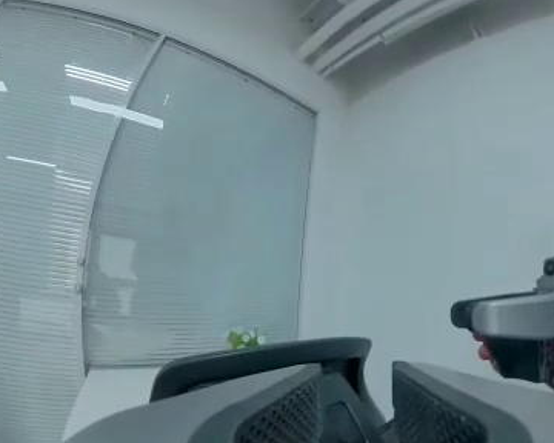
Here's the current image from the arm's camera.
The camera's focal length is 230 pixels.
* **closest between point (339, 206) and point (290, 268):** point (290, 268)
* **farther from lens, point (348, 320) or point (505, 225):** point (348, 320)
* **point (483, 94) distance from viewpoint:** 2.8 feet
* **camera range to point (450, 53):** 3.6 feet
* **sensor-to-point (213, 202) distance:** 4.0 feet
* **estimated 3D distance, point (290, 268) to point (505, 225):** 3.8 feet
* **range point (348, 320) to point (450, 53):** 6.2 feet
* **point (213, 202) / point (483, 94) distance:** 5.0 feet
